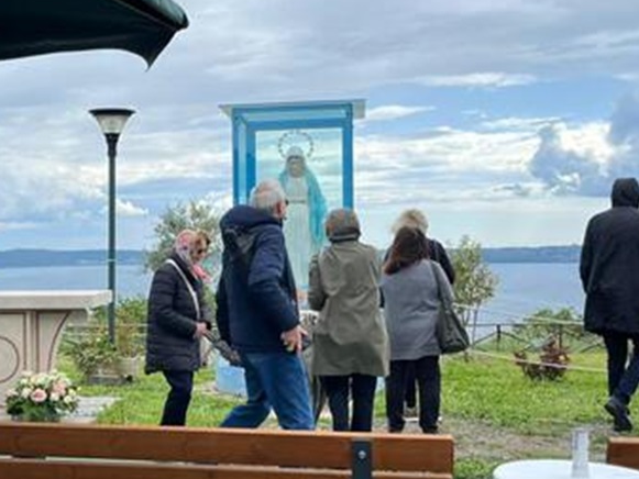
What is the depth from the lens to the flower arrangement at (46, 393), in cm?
428.9
